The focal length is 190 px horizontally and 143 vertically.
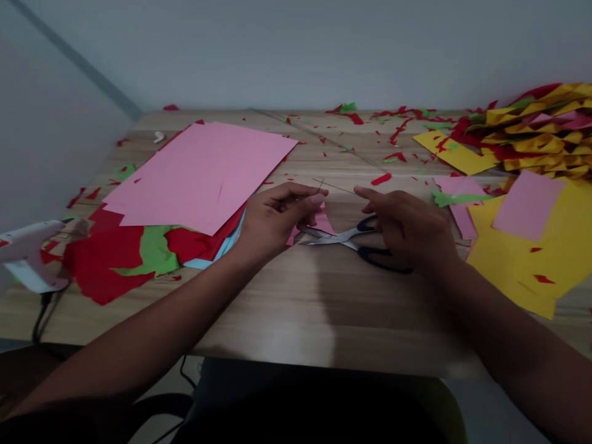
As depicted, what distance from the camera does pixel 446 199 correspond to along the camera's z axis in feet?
0.967

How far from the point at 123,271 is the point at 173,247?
0.071 m

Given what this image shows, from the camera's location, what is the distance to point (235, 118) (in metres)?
0.436

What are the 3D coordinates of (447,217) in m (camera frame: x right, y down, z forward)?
(0.147, -0.005, 0.179)

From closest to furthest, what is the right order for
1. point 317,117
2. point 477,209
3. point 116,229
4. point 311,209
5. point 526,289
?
point 311,209 < point 526,289 < point 477,209 < point 116,229 < point 317,117

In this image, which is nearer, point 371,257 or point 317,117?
point 371,257

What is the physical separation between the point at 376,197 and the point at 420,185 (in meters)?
0.201

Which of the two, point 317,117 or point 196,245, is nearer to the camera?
point 196,245

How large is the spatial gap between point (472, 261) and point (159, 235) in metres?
0.459

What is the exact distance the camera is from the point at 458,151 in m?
0.344

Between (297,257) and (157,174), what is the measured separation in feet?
1.078

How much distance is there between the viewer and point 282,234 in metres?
0.195

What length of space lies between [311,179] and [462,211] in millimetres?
251

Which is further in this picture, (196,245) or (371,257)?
(196,245)

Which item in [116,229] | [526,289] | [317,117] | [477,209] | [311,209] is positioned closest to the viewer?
[311,209]

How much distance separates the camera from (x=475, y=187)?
304mm

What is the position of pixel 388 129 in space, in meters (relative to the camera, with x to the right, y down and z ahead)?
(0.192, -0.253, 0.385)

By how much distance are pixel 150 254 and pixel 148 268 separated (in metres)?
0.029

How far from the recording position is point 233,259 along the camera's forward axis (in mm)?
199

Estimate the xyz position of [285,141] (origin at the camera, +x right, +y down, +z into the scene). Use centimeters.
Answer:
(-2.0, -21.7, 38.8)

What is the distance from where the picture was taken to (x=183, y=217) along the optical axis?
0.314 meters

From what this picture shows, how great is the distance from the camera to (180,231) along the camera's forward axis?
0.997 feet

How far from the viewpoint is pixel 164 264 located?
0.923ft
